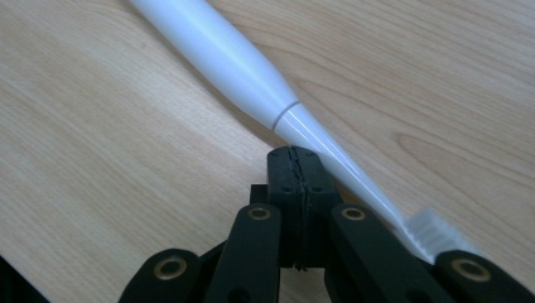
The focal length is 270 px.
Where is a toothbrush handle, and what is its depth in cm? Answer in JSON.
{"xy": [215, 47], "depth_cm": 11.7}
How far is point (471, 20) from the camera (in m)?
0.133
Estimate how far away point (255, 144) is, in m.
0.121
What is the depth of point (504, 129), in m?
0.117
